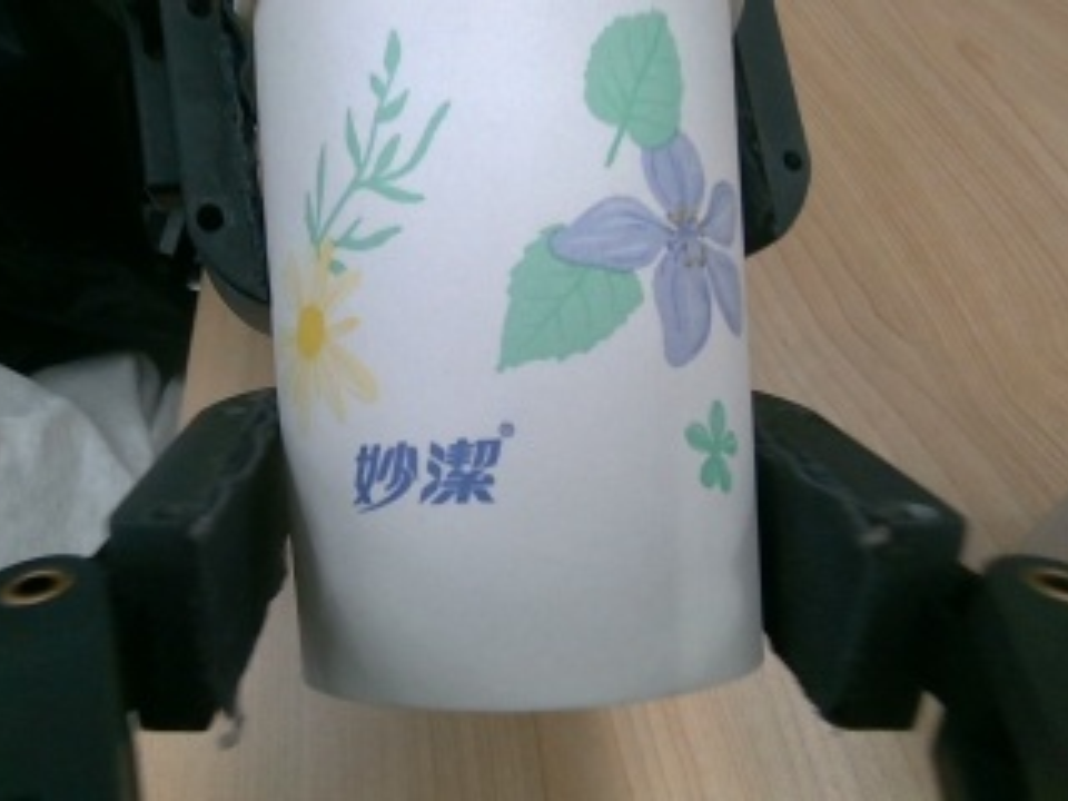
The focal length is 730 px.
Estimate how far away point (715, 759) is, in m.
0.174
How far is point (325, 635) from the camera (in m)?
0.078
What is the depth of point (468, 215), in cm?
6.8
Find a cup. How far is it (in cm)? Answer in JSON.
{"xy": [495, 138], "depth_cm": 6.8}
